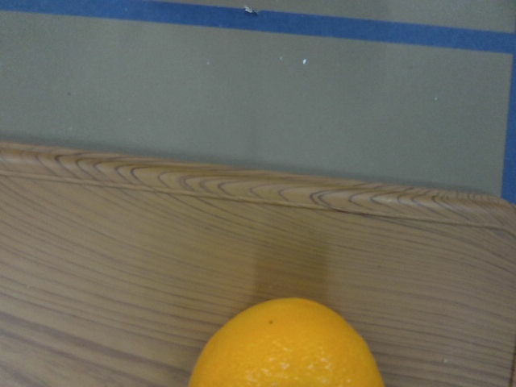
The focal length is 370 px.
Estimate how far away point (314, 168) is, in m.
0.185
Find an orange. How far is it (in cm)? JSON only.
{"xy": [285, 342], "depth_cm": 13.2}
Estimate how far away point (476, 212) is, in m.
0.174
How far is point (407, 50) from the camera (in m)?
0.183
